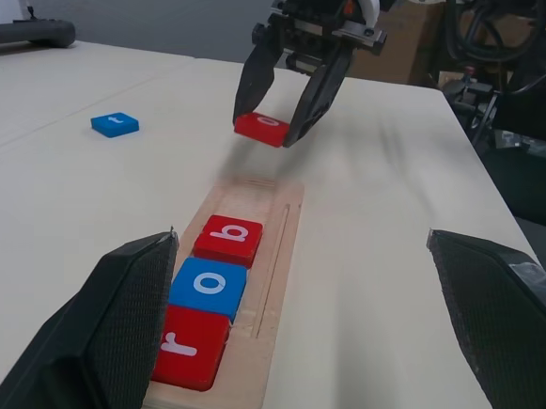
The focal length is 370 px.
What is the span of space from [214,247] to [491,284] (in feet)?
0.443

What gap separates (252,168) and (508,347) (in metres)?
0.235

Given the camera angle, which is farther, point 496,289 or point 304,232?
point 304,232

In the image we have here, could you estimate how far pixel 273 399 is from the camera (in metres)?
0.134

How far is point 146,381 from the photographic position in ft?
0.262

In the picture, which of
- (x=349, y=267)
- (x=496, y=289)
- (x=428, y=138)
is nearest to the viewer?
(x=496, y=289)

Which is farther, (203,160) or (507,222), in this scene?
(203,160)

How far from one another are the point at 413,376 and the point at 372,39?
0.189 m

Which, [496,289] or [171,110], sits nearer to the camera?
[496,289]

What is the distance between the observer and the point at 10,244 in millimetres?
195

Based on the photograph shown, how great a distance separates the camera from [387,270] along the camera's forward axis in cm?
20.1

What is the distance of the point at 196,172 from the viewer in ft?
0.918

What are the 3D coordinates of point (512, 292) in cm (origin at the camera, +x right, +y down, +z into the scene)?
(4.5, 1.7, 7.0)

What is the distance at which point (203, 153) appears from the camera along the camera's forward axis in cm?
30.8

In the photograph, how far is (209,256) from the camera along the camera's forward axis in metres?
0.188

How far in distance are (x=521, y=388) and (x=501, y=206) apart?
0.244m

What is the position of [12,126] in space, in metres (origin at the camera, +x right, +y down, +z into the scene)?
(-0.227, -0.068, 0.327)

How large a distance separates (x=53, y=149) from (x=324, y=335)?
0.839 ft

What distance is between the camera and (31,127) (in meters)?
0.328

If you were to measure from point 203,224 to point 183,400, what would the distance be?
10.5 centimetres

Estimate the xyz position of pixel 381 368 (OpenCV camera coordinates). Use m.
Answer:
(0.044, 0.066, 0.149)

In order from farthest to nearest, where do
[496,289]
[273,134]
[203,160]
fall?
[203,160], [273,134], [496,289]

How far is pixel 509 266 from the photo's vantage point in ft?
0.239
